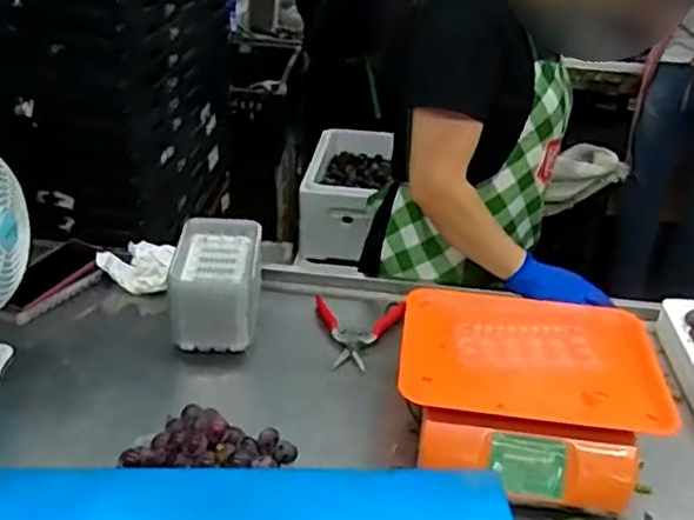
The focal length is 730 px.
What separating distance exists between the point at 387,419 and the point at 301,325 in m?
0.234

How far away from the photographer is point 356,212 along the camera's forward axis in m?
1.824

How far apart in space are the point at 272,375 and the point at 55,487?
16.82 inches

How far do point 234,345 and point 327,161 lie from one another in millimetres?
1153

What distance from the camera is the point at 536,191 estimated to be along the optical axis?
121.3cm

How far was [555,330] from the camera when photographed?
3.095ft

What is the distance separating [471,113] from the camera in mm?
1114

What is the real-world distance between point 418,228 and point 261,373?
37.3 centimetres

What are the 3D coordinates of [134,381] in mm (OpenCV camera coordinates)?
(-282, 162, 973)

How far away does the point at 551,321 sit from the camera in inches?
37.76

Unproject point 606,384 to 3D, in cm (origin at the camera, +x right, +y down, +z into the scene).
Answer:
(29.9, 14.3, 84.4)

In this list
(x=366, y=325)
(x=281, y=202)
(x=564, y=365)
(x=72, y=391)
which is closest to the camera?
(x=564, y=365)

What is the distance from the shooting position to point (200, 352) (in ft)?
3.435

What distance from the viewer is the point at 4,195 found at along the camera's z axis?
870mm

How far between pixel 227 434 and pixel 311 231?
42.97 inches

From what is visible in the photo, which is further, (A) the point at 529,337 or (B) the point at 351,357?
(B) the point at 351,357

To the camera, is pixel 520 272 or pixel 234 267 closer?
pixel 234 267

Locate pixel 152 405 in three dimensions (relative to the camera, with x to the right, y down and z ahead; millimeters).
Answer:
(-250, 186, 940)

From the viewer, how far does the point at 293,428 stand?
92.5cm

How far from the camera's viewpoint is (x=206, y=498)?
60.4 cm

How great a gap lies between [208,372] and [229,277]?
13.6 cm

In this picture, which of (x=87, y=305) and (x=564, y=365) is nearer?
(x=564, y=365)

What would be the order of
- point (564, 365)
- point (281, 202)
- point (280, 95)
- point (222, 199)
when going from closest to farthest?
point (564, 365)
point (222, 199)
point (280, 95)
point (281, 202)
